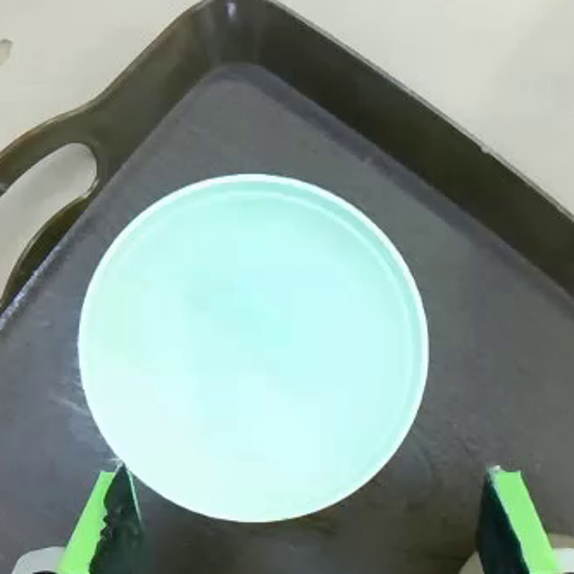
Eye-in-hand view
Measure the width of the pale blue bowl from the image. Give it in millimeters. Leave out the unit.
112
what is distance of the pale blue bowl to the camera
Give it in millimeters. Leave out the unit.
205
